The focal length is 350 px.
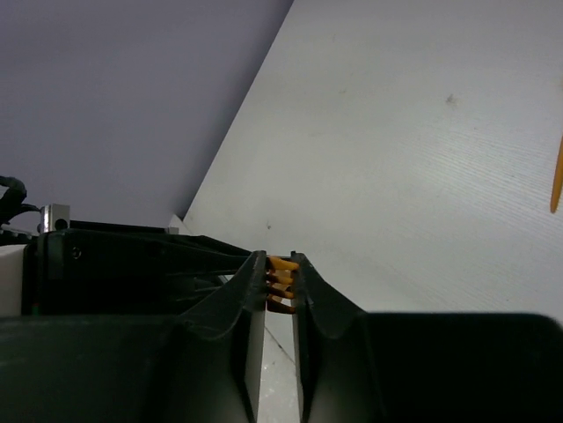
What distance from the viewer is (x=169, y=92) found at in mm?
753

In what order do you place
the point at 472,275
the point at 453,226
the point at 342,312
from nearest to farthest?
1. the point at 342,312
2. the point at 472,275
3. the point at 453,226

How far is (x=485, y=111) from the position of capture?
427mm

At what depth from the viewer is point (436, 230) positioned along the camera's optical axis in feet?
1.412

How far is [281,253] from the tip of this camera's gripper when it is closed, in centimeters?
45.8

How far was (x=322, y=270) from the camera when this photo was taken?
534 mm

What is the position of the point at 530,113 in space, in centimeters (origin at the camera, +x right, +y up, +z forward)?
(28.8, 11.1, 39.2)

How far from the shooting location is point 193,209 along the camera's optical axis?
2.778ft

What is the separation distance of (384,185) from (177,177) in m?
0.536

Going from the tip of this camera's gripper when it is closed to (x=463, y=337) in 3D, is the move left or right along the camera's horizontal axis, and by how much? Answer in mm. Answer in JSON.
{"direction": "right", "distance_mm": 18}

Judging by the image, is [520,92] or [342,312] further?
[520,92]

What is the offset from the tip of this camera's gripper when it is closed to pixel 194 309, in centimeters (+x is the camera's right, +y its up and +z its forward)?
(-2.1, -0.4, -6.4)

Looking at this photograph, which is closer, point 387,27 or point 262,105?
point 387,27

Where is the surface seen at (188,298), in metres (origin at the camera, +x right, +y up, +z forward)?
(-0.046, -0.045, 0.176)

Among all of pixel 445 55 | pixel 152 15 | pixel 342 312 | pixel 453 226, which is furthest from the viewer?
pixel 152 15

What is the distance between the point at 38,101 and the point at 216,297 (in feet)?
2.355

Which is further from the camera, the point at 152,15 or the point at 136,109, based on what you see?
the point at 136,109

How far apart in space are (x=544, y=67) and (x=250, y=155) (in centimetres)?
50.6

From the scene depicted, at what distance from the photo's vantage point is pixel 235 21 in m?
0.764

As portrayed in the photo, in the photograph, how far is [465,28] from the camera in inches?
18.66

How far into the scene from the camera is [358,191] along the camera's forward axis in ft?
1.726

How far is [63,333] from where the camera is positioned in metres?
0.034

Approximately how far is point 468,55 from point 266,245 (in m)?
0.426

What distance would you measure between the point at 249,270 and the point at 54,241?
3.70 inches

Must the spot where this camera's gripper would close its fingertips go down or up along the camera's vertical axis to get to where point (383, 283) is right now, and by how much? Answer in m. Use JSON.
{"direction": "down", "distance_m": 0.076}

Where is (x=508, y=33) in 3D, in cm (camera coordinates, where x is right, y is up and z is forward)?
(29.0, 22.3, 43.3)

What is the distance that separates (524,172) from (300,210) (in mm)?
323
